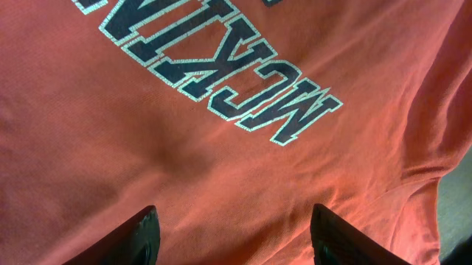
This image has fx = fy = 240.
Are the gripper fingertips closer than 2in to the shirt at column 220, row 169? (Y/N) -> Y
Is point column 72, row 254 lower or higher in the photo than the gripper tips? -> lower
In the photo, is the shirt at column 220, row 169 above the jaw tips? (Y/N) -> Y
